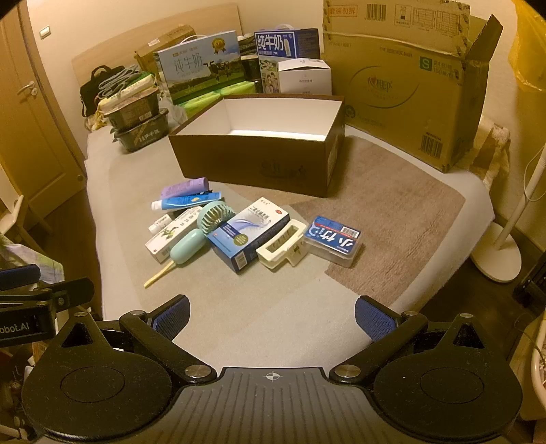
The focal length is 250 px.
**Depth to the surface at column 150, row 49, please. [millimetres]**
1173mm from the camera.

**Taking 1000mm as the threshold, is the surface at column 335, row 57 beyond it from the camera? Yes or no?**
no

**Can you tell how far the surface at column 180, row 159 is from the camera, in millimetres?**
Approximately 534mm.

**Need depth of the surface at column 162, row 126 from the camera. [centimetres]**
Somewhere near 75.9cm.

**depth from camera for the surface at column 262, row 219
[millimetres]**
The surface at column 262, row 219 sits about 396mm away.

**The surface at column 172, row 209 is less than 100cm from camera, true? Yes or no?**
yes

